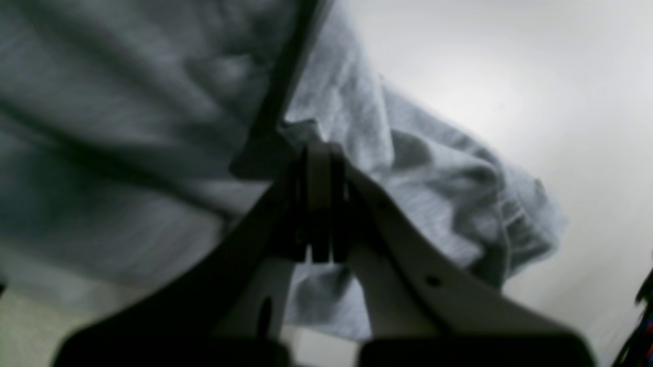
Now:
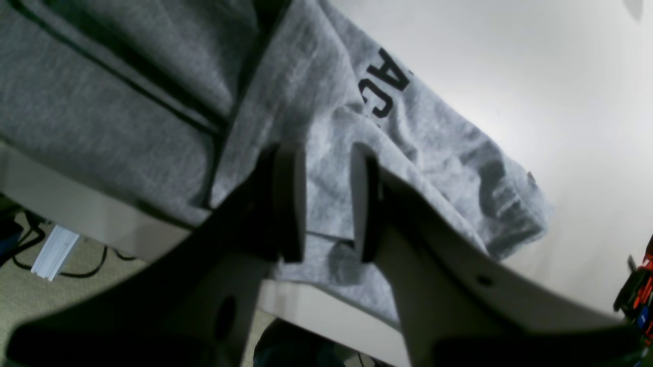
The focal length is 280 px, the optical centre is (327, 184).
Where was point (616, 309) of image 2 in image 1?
[638, 299]
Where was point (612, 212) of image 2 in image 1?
[638, 200]
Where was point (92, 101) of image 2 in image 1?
out of view
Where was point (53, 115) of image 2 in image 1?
out of view
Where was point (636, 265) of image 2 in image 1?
out of view
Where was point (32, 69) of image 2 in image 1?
out of view
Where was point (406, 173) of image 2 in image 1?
hidden
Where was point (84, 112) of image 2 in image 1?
out of view
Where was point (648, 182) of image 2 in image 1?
out of view
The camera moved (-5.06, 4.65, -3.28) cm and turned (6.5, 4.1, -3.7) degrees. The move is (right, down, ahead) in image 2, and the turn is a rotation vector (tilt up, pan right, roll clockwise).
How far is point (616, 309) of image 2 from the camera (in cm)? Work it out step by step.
Same point in image 1: (638, 299)
Lens distortion: too large to triangulate
Depth by eye ≈ 46.4 cm
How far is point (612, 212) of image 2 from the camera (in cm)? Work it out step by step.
Same point in image 1: (638, 200)
Lens distortion: too large to triangulate
Depth by eye ≈ 41.7 cm
